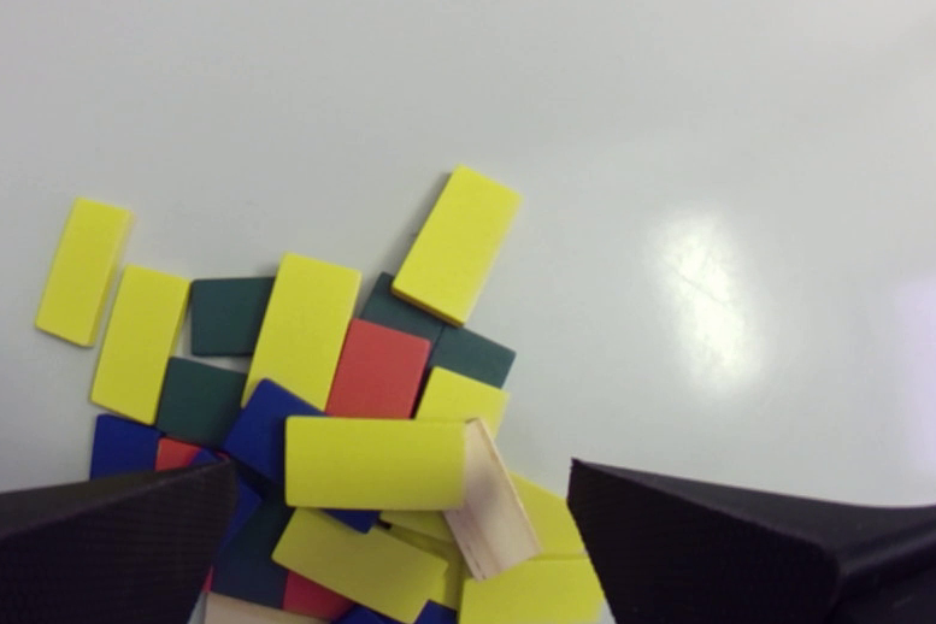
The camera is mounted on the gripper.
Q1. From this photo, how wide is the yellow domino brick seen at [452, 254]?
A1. approximately 2.0 centimetres

